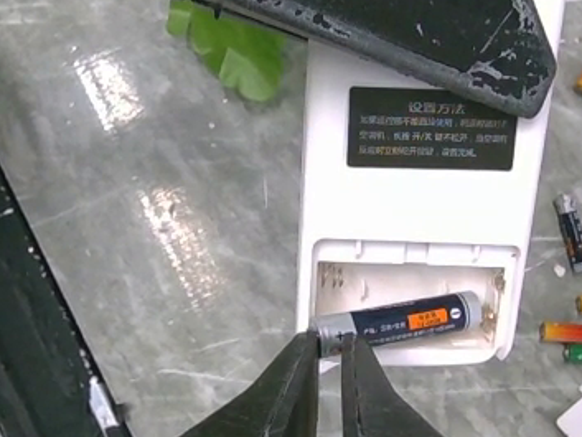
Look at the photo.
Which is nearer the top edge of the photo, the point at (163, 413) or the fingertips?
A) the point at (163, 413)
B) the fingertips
B
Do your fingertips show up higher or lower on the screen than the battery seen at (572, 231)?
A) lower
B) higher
A
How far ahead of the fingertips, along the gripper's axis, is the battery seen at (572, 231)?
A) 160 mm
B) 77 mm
A
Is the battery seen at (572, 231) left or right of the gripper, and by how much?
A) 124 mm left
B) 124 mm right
B
